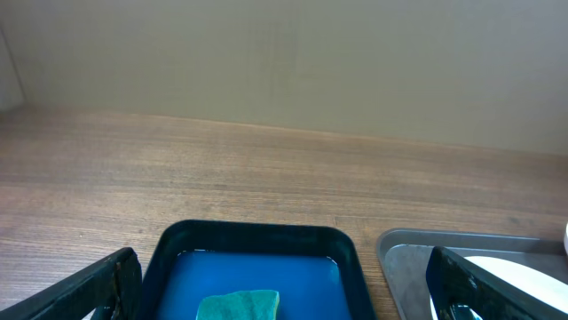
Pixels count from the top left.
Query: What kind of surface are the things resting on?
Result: They are on a brown wood-grain tabletop.
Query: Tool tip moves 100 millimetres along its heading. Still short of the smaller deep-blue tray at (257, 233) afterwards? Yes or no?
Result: Yes
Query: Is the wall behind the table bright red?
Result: No, it's a plain greyish beige.
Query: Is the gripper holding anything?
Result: No, its fingers are open and nothing is seen held between them.
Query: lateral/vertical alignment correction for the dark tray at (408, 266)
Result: 140 millimetres to the right and 175 millimetres down
